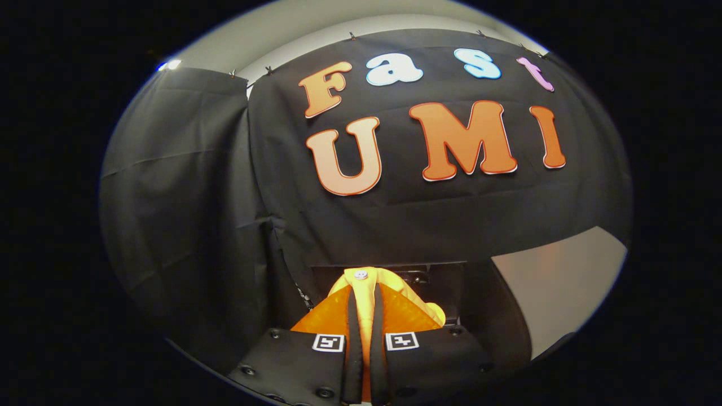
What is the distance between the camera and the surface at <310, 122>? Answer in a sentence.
Along the camera's viewing axis, the surface at <310, 122> is 27.9 inches out.
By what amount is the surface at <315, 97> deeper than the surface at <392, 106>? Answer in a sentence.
Depth-wise, the surface at <315, 97> exceeds the surface at <392, 106> by 3.6 inches.
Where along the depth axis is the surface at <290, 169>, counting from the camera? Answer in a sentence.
The surface at <290, 169> sits 31.2 inches from the camera.
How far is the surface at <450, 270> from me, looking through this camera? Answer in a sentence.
The surface at <450, 270> appears at a camera distance of 13.4 inches.
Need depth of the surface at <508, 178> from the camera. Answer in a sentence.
Along the camera's viewing axis, the surface at <508, 178> is 20.0 inches out.
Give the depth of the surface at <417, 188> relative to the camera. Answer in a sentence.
The camera is separated from the surface at <417, 188> by 25.1 inches.
